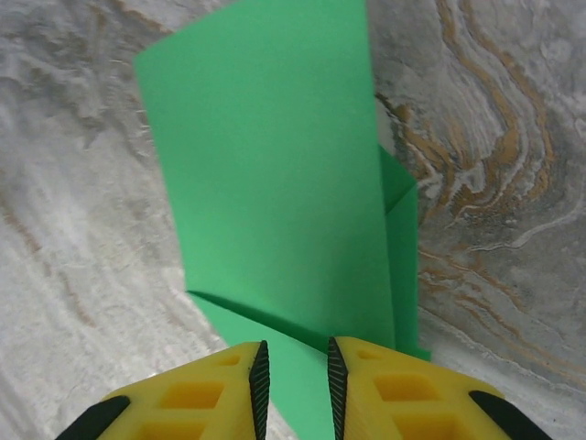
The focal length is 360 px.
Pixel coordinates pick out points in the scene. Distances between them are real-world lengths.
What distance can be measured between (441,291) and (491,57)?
70 millimetres

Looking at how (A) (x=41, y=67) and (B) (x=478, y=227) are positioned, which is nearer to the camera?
(B) (x=478, y=227)

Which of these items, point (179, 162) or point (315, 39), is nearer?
point (315, 39)

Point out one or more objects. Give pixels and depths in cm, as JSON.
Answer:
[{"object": "marble table", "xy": [494, 183], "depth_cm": 10.3}, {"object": "folded green paper", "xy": [266, 183], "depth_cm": 11.7}]

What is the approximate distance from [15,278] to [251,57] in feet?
0.640

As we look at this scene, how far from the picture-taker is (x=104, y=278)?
0.570 ft

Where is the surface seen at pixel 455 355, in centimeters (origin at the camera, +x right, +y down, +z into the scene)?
(5.1, 4.2, 11.1)

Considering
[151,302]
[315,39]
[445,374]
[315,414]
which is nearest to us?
[445,374]

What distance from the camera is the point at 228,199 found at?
12.9 centimetres

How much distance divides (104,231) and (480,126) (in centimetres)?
16.3

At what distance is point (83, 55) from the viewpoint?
166mm

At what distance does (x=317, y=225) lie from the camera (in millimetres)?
110

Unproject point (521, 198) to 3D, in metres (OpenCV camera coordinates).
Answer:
(0.064, -0.006, 0.100)

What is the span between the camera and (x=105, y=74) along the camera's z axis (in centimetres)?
16.2

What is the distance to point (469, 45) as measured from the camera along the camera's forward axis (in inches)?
4.03

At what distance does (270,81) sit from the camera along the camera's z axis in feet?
0.354

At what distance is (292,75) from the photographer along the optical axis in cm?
10.3

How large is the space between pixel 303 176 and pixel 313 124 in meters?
0.016
